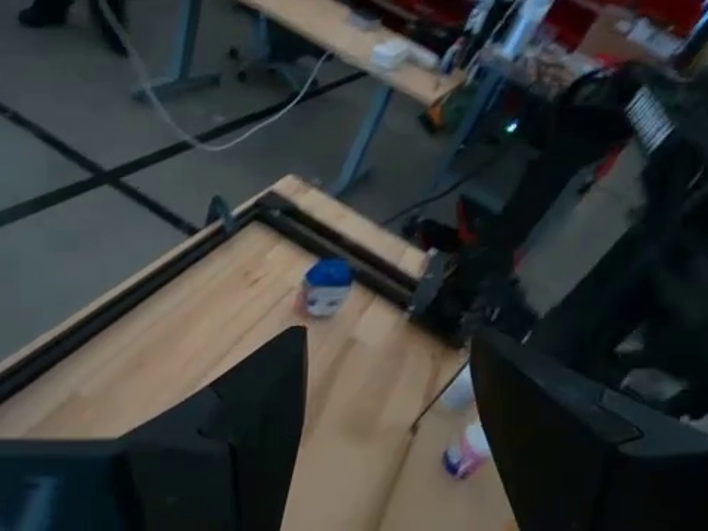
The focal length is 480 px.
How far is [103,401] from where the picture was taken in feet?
1.670

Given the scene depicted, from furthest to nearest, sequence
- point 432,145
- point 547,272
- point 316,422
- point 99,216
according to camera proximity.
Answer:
point 432,145 > point 547,272 > point 99,216 > point 316,422

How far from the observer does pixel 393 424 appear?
63.0 centimetres

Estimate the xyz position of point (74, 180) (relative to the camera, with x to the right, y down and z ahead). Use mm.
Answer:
(-1210, -367, 2055)

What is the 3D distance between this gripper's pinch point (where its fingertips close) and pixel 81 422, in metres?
0.495

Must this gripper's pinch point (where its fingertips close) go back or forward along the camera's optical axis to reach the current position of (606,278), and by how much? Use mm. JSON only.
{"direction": "forward", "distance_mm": 265}

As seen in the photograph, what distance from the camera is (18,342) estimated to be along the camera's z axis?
1424 mm

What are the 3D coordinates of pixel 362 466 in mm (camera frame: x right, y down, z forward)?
(10, 241, 567)

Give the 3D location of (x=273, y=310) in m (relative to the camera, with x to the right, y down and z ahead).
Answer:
(-0.118, 0.066, 0.701)

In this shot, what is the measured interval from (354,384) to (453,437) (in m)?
0.147

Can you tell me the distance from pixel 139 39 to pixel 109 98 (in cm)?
93.4

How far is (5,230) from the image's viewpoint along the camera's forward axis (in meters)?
1.718

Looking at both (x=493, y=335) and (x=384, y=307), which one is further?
(x=384, y=307)

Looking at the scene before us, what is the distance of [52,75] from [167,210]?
4.013 ft

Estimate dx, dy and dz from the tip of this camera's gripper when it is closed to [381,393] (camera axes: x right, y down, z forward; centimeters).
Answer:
(2.8, 15.7, 55.2)

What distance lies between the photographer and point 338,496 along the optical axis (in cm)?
52.9

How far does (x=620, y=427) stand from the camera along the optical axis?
6.3 centimetres

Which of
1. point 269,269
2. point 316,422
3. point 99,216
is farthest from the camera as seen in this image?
point 99,216

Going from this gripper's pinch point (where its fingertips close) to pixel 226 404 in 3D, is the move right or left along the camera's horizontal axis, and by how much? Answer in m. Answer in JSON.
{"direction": "left", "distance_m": 0.028}

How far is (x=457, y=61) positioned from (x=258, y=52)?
1.907 meters

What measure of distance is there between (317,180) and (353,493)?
242.4 cm

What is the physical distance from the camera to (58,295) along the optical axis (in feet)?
5.252

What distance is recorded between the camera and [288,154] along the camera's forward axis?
2939mm

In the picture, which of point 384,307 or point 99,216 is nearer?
point 384,307

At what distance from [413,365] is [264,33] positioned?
339.0 cm

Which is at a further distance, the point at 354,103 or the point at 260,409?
the point at 354,103

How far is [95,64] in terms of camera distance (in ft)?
9.406
